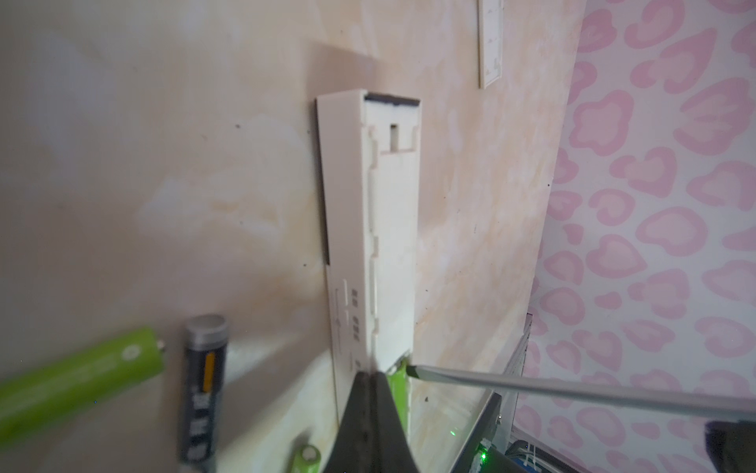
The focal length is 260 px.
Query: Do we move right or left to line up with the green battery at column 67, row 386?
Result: Left
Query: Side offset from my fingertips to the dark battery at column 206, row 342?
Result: Left 39 mm
